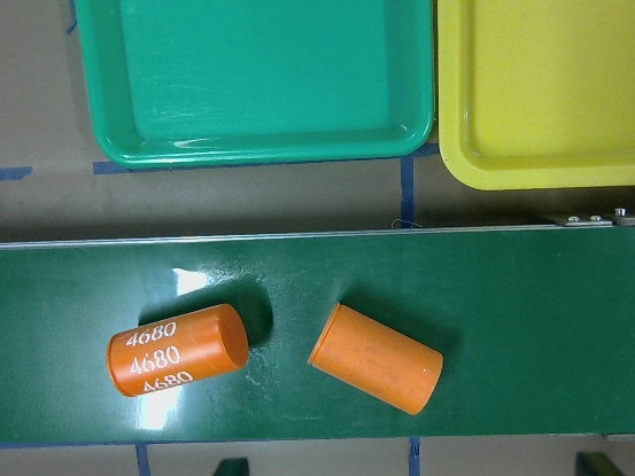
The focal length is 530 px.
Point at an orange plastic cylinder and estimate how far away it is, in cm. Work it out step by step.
Pixel: (192, 346)
Edges: (109, 369), (244, 332)
Size in the image = √((244 - 109)² + (369 - 332)²) = 140 px
True size ≈ 9.1 cm
Depth = focal length · true size / size in the image = 530 · 9.1 / 140 = 34.5 cm
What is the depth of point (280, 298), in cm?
37.4
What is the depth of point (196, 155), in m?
0.397
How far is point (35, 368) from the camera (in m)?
0.390
